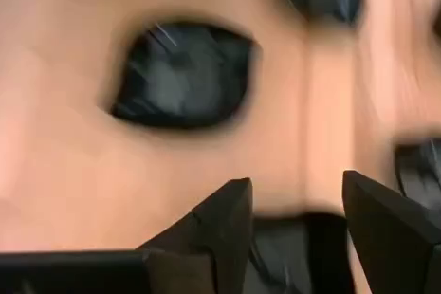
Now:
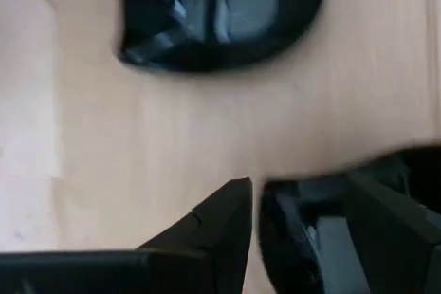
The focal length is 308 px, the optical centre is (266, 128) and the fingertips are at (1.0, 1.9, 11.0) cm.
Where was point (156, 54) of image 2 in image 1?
[142, 113]
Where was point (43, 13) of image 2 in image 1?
[27, 60]
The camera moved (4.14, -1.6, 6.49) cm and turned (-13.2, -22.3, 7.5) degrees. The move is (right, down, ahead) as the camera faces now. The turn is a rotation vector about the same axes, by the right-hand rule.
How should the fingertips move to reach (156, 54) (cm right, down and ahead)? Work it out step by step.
In image 1: (142, 113)
Lens distortion: small
Corrected for the turn = (142, 113) rotated by (13.2, 22.3, -7.5) degrees = (261, 51)
Shift in x = 261 − 156 = 105 px
Pixels from centre = 261 − 266 = -5 px
Depth = (focal length × move right − pixels from centre × move ahead) ÷ shift = (308 × 4.14 − (-5) × 6.49) ÷ 105 = (1275.12 − (-32.45)) ÷ 105 = 1307.57 ÷ 105 = 12.5 cm
Right of the camera = (x − centre x) × depth ÷ focal length = (156 − 266) × 12.5 ÷ 308 = -4.5 cm
Down from the camera = (y − centre y) × depth ÷ focal length = (54 − 128) × 12.5 ÷ 308 = -3.0 cm
From the fingertips = (right, down, depth) − fingertips = (-4.5, -3.0, 12.5) − (1.0, 1.9, 11.0) = (-5.5, -4.9, 1.5) cm
Between the fingers? no
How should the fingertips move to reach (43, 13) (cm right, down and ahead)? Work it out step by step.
In image 1: (27, 60)
Lens distortion: small
Corrected for the turn = (27, 60) rotated by (13.2, 22.3, -7.5) degrees = (163, 23)
Shift in x = 163 − 43 = 120 px
Pixels from centre = 163 − 266 = -103 px
Depth = (focal length × move right − pixels from centre × move ahead) ÷ shift = (308 × 4.14 − (-103) × 6.49) ÷ 120 = (1275.12 − (-668.47)) ÷ 120 = 1943.59 ÷ 120 = 16.2 cm
Right of the camera ≈ -11.9 cm
Down from the camera ≈ -6.1 cm
From the fingertips = (right, down, depth) − fingertips = (-11.9, -6.1, 16.2) − (1.0, 1.9, 11.0) = (-12.9, -8.0, 5.2) cm
Between the fingers? no
